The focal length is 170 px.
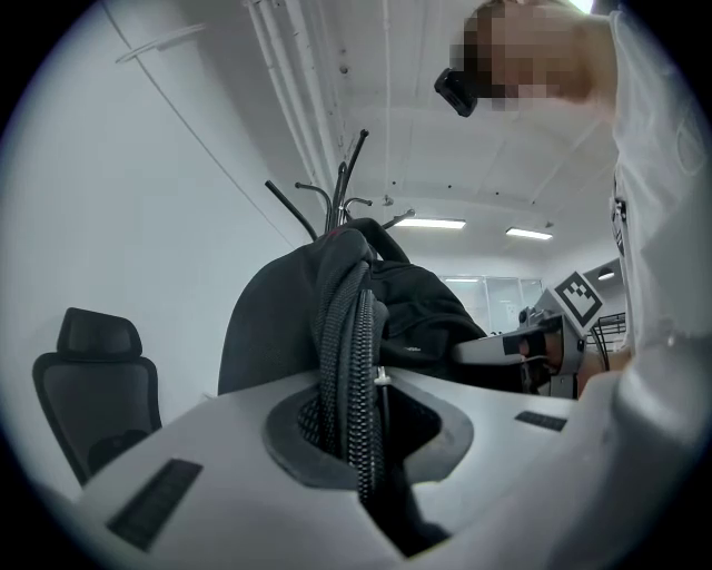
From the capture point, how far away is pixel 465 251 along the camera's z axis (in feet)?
12.01

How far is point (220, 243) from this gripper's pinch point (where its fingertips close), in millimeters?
1409

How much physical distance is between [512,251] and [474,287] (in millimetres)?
1562

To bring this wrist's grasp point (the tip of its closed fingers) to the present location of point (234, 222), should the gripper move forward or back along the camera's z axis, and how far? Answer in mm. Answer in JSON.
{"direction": "forward", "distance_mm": 1023}

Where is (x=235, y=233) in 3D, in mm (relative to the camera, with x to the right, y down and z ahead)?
(-992, -410, 1162)

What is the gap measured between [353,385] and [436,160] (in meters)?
3.28

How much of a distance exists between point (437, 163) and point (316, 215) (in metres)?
2.21

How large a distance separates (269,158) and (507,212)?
452.3cm

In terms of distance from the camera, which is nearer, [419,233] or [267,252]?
[267,252]

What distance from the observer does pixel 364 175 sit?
8.817ft

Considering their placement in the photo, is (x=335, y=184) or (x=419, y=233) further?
(x=419, y=233)

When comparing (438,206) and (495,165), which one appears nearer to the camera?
(495,165)

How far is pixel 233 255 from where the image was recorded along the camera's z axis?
1164mm

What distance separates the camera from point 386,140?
2047mm

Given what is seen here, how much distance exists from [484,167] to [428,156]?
1.05m

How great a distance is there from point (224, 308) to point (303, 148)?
5.177 ft

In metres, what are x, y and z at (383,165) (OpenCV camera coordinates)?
(0.438, -1.998, 2.475)

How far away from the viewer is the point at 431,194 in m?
2.91

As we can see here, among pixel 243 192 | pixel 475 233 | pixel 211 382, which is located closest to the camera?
pixel 211 382

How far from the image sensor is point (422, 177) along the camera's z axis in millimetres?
2606

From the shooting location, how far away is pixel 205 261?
35.38 inches

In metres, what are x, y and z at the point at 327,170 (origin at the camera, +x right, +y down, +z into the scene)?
(-0.315, -1.200, 1.578)

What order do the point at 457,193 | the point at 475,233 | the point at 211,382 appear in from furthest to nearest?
1. the point at 475,233
2. the point at 457,193
3. the point at 211,382

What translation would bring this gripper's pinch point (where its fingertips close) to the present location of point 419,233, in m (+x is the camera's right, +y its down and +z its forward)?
(1.507, -1.272, 3.721)

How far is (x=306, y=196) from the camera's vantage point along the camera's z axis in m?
2.16

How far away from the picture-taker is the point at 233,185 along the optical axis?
103.9cm

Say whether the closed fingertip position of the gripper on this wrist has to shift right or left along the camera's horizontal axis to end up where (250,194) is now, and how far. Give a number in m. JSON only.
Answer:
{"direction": "left", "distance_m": 0.967}
